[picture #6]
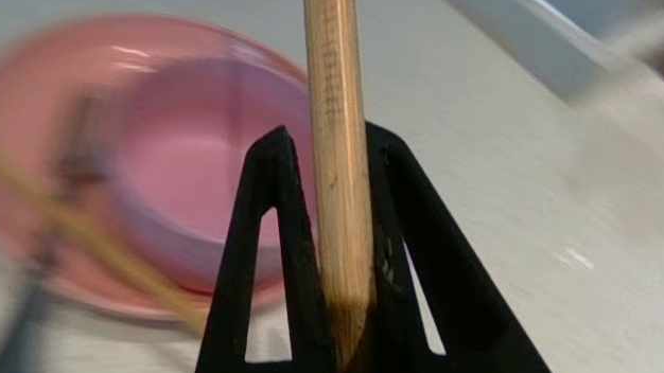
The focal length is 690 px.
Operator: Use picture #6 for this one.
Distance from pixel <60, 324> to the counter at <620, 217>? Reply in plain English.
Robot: Best guess: 33.1 centimetres.
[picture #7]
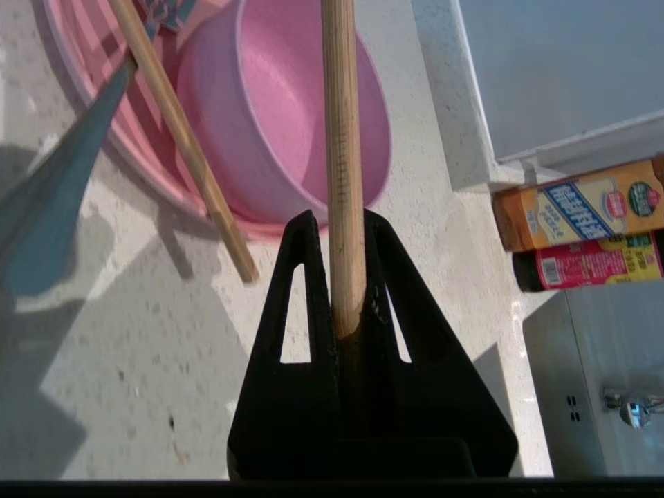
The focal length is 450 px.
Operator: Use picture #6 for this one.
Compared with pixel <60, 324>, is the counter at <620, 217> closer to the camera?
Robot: nope
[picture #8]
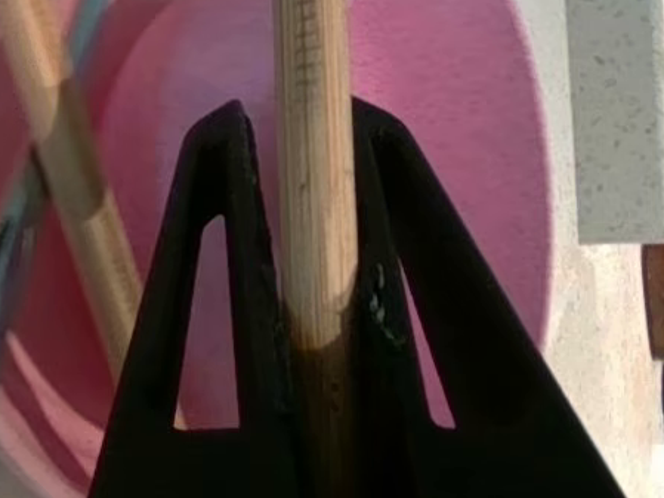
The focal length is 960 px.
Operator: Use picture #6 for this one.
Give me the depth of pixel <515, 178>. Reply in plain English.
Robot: I'd say 43.1 centimetres.
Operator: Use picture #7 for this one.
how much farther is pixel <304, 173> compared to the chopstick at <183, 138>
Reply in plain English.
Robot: The gap is 8.9 centimetres.
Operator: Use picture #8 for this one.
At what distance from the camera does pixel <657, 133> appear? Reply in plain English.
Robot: The camera is 43.5 centimetres from pixel <657, 133>.
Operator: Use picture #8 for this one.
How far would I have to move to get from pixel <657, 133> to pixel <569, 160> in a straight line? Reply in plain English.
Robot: It's about 3.8 centimetres.
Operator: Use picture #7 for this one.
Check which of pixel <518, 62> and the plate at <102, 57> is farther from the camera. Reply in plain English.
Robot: Pixel <518, 62>, I'd say.
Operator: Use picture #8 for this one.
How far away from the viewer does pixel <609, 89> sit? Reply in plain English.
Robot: Depth: 44.3 centimetres.
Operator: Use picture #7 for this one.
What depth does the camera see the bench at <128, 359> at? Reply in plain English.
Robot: Depth: 15.8 centimetres.
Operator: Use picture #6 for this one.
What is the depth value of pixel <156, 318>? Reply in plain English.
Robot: It's roughly 29.0 centimetres from the lens.
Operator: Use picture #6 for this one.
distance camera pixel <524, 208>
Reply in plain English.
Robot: Its depth is about 41.5 centimetres.
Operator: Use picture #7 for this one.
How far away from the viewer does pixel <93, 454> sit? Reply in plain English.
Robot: Somewhere near 13.9 centimetres.
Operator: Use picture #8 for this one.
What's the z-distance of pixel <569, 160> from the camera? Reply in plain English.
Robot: Approximately 44.7 centimetres.
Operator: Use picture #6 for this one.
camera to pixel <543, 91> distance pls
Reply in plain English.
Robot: 50.5 centimetres from the camera.
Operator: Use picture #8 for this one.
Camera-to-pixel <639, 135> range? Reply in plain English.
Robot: Looks like 43.9 centimetres.
